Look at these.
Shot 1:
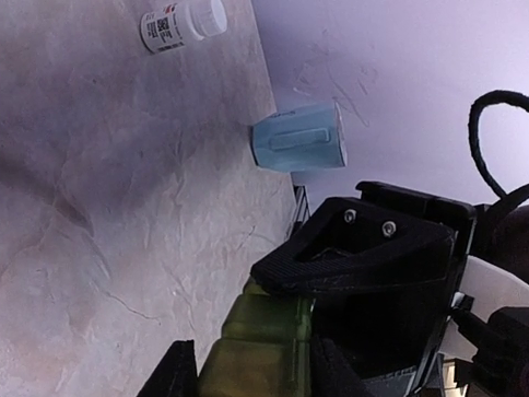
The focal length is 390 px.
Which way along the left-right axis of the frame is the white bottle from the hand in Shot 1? Left.
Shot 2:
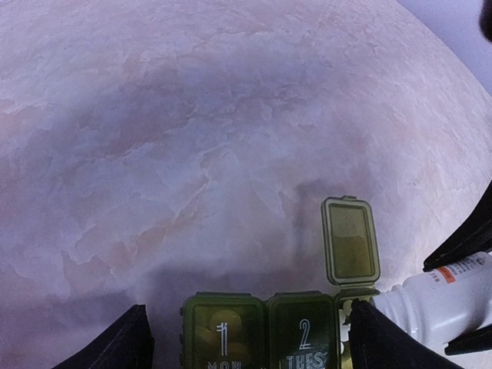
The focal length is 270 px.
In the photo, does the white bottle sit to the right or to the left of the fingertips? Right.
